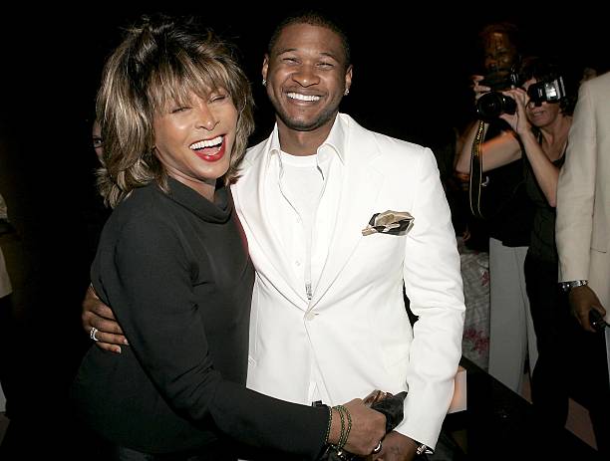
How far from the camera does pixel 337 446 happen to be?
52.6 inches

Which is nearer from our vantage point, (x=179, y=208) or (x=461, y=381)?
(x=179, y=208)

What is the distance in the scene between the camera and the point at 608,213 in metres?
2.12

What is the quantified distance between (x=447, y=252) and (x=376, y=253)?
0.69ft

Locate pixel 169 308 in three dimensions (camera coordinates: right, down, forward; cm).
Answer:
(-31, 18, 124)

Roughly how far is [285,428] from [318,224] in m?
0.58

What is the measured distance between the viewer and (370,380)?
1.61 m

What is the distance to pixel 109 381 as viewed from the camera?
4.75 ft

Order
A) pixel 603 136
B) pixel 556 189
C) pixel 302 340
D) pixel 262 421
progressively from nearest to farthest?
pixel 262 421, pixel 302 340, pixel 603 136, pixel 556 189

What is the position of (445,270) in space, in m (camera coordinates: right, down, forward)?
(0.41, 0.12, 1.57)

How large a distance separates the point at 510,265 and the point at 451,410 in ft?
4.94

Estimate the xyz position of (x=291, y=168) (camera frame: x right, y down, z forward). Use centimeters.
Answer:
(-4, -20, 176)

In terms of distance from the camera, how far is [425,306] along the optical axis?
1588 mm

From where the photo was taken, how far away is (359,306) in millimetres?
1572

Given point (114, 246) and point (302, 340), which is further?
point (302, 340)

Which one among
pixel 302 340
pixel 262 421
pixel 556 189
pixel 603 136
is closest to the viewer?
pixel 262 421

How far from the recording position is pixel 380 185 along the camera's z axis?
62.1 inches

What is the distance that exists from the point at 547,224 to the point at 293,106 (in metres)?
1.61

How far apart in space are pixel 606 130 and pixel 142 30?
1713 millimetres

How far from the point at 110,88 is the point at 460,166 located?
2397mm

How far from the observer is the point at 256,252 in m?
1.61

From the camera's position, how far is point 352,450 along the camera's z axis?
53.2 inches
